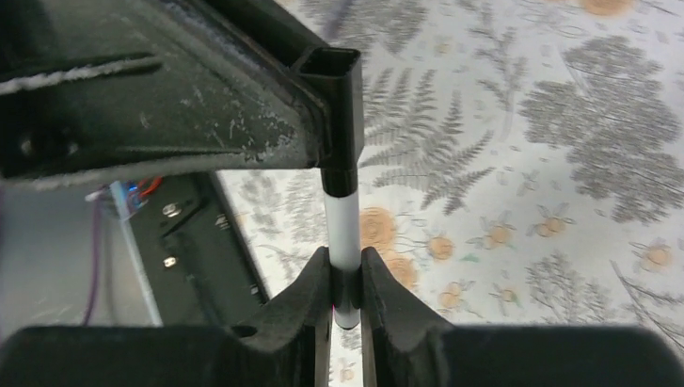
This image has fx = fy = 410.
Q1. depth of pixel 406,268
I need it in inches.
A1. about 12.4 inches

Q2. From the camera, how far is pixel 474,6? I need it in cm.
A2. about 32.4 centimetres

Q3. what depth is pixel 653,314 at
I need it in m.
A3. about 0.242 metres

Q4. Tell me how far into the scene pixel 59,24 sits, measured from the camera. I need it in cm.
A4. about 8.3 centimetres

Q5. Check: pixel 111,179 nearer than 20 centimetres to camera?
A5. yep

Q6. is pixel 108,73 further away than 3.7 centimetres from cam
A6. yep

